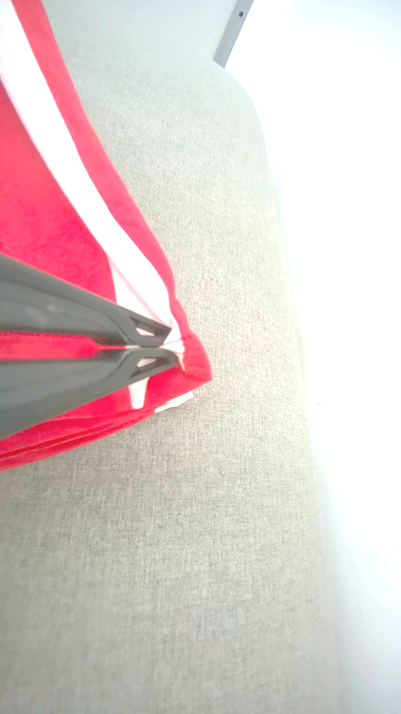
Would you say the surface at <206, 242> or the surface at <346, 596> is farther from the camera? Comparing the surface at <206, 242> with the surface at <346, 596>, the object at greater depth is the surface at <346, 596>.
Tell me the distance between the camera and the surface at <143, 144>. The camera sees the surface at <143, 144> at a depth of 9.2 inches.
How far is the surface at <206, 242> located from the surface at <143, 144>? The actual distance between the surface at <206, 242> and the surface at <143, 144> is close to 4.1 inches.
